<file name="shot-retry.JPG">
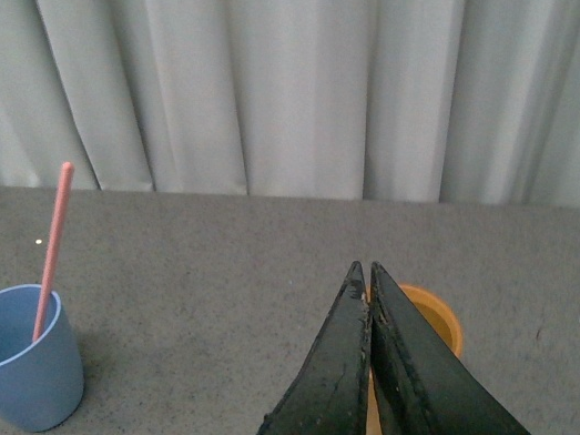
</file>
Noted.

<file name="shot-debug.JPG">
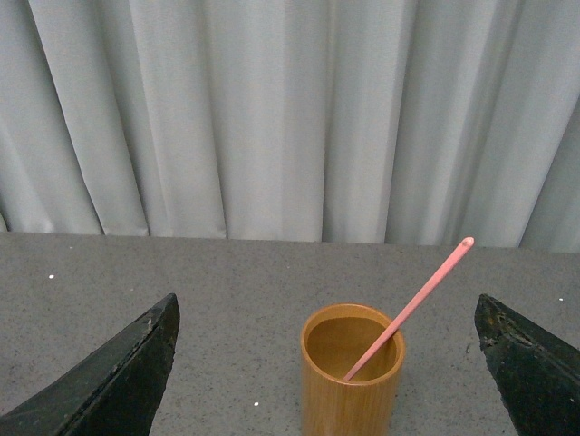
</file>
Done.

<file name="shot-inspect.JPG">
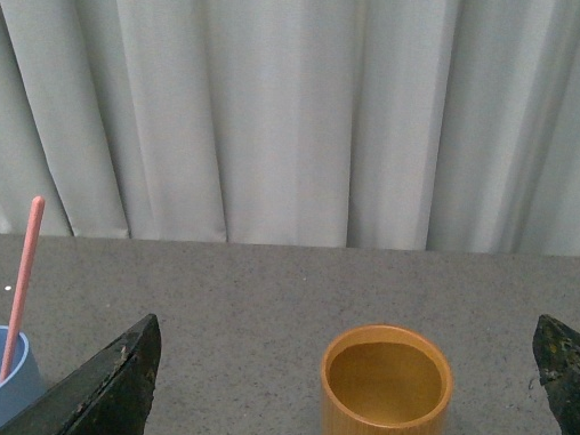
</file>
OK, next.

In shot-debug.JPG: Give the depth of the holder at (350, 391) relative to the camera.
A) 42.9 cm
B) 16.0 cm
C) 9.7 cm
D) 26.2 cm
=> D
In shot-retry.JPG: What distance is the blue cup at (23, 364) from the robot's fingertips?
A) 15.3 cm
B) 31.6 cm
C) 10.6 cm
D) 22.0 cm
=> B
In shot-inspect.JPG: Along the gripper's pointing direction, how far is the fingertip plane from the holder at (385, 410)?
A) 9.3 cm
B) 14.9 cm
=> B
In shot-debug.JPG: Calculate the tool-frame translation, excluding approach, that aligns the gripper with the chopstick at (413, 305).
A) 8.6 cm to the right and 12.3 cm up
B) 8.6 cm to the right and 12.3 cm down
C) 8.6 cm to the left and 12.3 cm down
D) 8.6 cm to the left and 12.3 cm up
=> B
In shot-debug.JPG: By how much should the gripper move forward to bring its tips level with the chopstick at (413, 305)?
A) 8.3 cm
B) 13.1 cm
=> B
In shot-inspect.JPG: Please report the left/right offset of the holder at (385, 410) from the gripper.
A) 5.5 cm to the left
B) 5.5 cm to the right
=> B
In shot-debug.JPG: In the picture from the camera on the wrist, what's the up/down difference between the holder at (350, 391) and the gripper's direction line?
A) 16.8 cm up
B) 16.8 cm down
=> B
